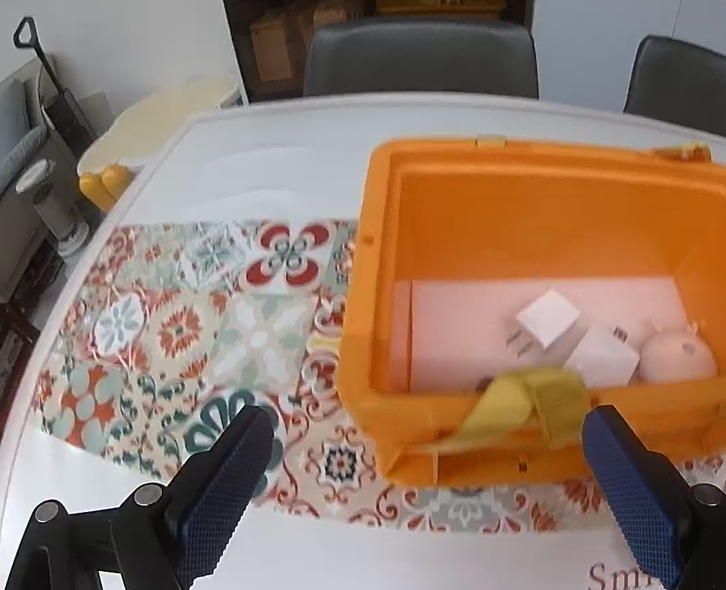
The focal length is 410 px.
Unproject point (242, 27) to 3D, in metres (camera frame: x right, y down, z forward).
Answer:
(-0.401, -0.803, 1.032)

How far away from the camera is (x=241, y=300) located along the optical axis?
15.48 inches

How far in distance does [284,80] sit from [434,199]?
1.160 m

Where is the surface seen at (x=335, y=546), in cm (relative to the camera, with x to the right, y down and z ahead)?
(-2.5, 17.4, 25.0)

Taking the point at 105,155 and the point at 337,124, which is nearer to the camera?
the point at 337,124

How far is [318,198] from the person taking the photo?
0.467 metres

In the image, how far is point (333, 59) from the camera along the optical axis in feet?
1.962

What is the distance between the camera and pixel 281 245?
0.429 meters

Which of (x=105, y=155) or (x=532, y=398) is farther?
(x=105, y=155)

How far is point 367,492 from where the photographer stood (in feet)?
0.888

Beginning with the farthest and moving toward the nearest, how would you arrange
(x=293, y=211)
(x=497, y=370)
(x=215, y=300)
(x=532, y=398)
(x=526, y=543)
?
(x=293, y=211) > (x=215, y=300) > (x=497, y=370) > (x=526, y=543) > (x=532, y=398)

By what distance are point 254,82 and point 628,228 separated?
1.253 meters

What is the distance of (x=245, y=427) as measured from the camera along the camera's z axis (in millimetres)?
103

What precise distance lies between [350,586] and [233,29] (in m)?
1.315

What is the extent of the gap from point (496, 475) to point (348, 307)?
0.526ft

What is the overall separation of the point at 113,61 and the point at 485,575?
206.4cm

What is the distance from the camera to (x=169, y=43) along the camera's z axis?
1.313 meters

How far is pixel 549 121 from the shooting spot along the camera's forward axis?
1.718 ft

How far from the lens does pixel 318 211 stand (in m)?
0.453

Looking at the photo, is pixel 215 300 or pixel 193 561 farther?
pixel 215 300

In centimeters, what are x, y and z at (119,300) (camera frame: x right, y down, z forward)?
(-28.6, 0.5, 42.2)

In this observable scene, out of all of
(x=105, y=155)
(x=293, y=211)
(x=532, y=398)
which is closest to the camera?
(x=532, y=398)
